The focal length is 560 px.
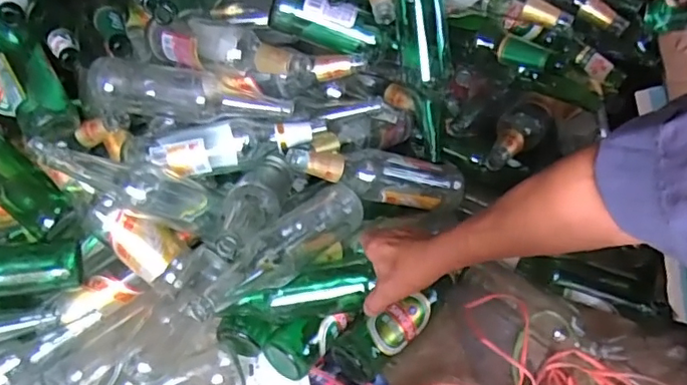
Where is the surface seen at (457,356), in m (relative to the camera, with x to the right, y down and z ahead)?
(0.158, 0.228, 0.780)

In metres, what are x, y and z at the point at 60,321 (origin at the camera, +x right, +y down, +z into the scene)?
(-0.353, 0.161, 0.702)

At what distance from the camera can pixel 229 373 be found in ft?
2.314

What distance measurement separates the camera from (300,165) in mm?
707

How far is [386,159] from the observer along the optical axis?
0.767 metres

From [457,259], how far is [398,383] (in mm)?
273

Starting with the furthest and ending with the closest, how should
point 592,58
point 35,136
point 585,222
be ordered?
1. point 592,58
2. point 35,136
3. point 585,222

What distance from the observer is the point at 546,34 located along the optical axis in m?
0.795

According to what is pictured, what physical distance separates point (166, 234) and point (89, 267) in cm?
14.4

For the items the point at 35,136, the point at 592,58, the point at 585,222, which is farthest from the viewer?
the point at 592,58

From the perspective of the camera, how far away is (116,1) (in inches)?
30.94

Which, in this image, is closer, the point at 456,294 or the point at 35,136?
the point at 35,136

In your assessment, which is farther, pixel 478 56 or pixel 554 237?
pixel 478 56

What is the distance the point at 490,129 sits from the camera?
895mm

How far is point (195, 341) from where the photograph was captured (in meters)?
0.771

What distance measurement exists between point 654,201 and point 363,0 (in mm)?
548

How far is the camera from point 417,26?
718 mm

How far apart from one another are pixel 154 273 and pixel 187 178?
5.00 inches

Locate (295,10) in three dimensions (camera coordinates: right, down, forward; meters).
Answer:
(-0.064, -0.246, 0.757)

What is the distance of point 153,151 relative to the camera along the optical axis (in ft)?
2.332

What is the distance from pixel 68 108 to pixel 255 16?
0.305 meters

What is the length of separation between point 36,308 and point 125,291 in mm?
104
